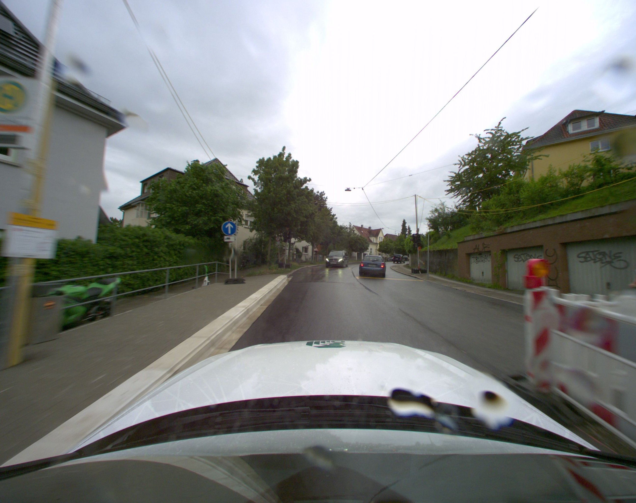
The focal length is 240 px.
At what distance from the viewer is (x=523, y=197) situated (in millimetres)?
12494

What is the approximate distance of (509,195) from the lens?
48.7ft

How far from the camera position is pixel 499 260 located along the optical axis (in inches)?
472

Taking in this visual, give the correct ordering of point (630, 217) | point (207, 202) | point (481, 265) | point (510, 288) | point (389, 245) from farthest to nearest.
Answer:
point (389, 245) → point (207, 202) → point (481, 265) → point (510, 288) → point (630, 217)

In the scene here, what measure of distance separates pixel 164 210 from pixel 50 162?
13.9 m

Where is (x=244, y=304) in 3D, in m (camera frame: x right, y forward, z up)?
(-1.95, 5.98, -1.35)

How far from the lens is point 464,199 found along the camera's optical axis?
25194mm

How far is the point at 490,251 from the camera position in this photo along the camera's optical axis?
13.0 meters

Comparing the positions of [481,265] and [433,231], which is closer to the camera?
[481,265]

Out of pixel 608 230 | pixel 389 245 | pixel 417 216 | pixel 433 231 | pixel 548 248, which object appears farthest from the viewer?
pixel 389 245

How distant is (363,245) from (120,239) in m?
48.3

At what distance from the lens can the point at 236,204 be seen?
18.0 meters

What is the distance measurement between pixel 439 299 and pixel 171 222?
15.1 m

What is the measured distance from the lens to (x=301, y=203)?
15.8m

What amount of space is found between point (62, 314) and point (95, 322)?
156 centimetres

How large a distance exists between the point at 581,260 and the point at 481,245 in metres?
4.86

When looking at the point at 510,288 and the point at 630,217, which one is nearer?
the point at 630,217

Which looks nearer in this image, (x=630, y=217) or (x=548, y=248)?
(x=630, y=217)

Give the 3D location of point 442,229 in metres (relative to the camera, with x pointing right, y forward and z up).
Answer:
(12.91, 25.72, 2.24)

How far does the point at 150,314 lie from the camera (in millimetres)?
4903

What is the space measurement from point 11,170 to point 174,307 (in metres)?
5.33

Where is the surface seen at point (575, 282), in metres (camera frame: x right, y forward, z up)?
(9.29, 8.76, -1.16)

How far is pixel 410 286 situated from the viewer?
10.8 meters
